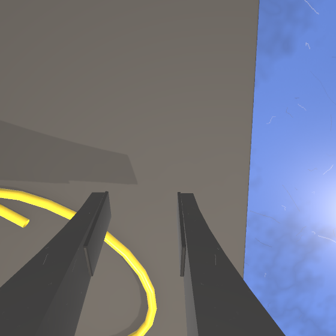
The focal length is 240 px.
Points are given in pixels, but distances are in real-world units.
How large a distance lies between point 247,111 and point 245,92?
0.034 feet

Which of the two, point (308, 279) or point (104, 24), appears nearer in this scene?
point (104, 24)

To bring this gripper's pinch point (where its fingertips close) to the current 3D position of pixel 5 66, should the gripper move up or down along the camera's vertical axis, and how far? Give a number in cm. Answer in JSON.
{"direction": "up", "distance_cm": 7.3}

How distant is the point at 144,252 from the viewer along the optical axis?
14.9cm

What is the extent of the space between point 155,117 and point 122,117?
0.019m

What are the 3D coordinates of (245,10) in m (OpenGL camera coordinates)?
(0.041, 0.083, -0.124)

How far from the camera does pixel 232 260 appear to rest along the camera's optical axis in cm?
15.0

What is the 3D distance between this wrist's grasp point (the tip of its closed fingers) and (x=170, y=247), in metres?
0.047

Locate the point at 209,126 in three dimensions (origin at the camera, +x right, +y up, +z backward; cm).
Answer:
(2.4, 2.4, -13.5)

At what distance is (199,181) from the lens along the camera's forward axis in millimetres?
141

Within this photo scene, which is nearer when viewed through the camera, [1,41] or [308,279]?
[1,41]

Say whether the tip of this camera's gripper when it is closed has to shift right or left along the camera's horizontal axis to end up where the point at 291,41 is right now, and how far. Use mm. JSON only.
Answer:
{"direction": "right", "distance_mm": 78}

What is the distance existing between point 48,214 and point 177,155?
0.086 m

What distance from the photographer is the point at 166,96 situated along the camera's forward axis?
132 millimetres

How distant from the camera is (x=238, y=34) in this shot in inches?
4.97

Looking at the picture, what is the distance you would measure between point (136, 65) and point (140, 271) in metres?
0.121

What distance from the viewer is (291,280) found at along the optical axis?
0.501 feet

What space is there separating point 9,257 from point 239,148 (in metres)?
0.158

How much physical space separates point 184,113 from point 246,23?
5.7cm

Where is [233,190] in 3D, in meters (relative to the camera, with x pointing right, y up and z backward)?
(0.039, -0.013, -0.142)

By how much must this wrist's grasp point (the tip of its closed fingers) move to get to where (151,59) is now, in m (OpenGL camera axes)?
(0.003, 0.077, -0.012)

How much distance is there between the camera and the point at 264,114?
134 mm

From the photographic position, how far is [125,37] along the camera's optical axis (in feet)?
0.414

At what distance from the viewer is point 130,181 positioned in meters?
0.140
